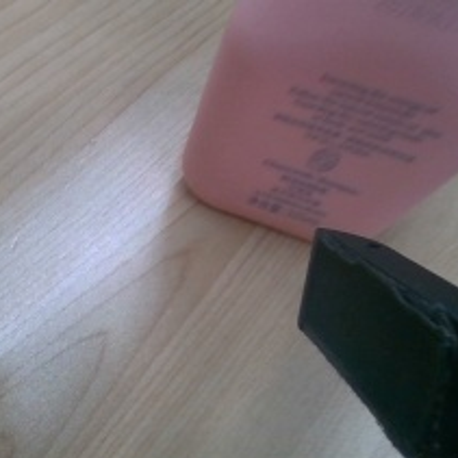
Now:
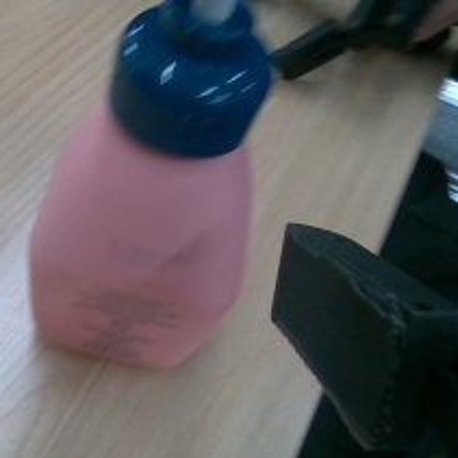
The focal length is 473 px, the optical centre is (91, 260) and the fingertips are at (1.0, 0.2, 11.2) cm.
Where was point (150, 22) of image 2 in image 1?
out of view
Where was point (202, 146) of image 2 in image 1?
out of view
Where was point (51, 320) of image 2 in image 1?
[222, 152]
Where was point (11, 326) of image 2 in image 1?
[149, 181]
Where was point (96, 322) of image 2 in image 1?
[288, 155]
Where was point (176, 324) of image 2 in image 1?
[417, 155]
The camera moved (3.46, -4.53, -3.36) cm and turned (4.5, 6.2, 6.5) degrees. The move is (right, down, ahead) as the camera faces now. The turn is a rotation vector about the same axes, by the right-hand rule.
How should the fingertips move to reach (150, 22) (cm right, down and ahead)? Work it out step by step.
Same point in image 1: out of view, so can't triangulate
Depth ≈ 10.7 cm
Right of the camera = (x - centre x) · depth / focal length = (150 - 91) · 10.7 / 473 = 1.3 cm
Down from the camera = (y - centre y) · depth / focal length = (22 - 260) · 10.7 / 473 = -5.4 cm
From the fingertips = (right, down, depth) - fingertips = (1.3, -5.4, 10.7) - (1.0, 0.2, 11.2) = (0.3, -5.6, -0.5) cm
Is that point where the fingertips would close? no
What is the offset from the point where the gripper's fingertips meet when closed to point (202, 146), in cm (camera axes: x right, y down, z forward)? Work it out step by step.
Same point in image 1: out of view, so can't triangulate
Depth ≈ 11.1 cm
Right of the camera = (x - centre x) · depth / focal length = (202 - 91) · 11.1 / 473 = 2.6 cm
Down from the camera = (y - centre y) · depth / focal length = (146 - 260) · 11.1 / 473 = -2.7 cm
From the fingertips = (right, down, depth) - fingertips = (2.6, -2.7, 11.1) - (1.0, 0.2, 11.2) = (1.6, -2.9, -0.1) cm
Is that point where the fingertips would close? no
